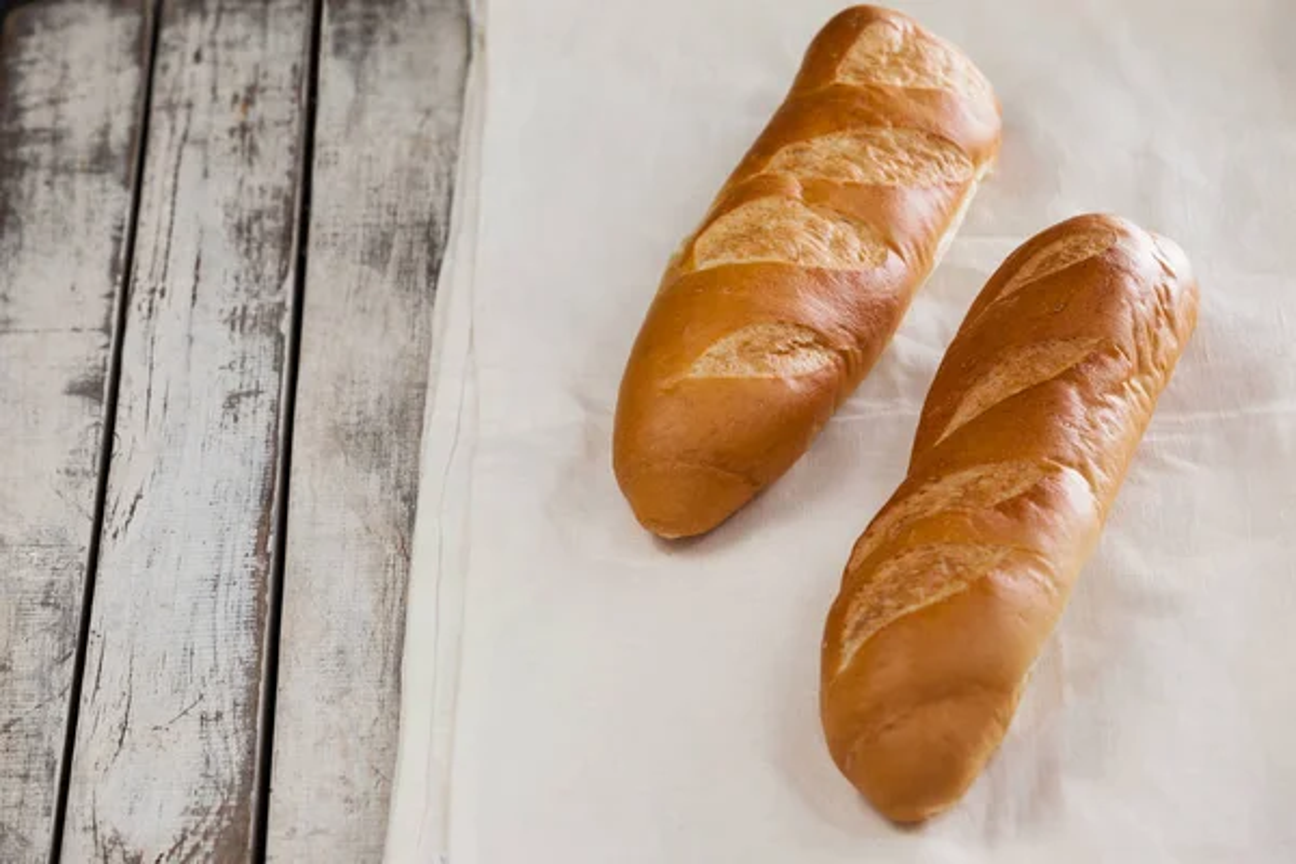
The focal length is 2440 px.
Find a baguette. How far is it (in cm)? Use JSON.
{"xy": [999, 506], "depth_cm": 103.8}
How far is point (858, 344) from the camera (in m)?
1.131
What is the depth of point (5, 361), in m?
1.283
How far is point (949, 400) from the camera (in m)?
1.105
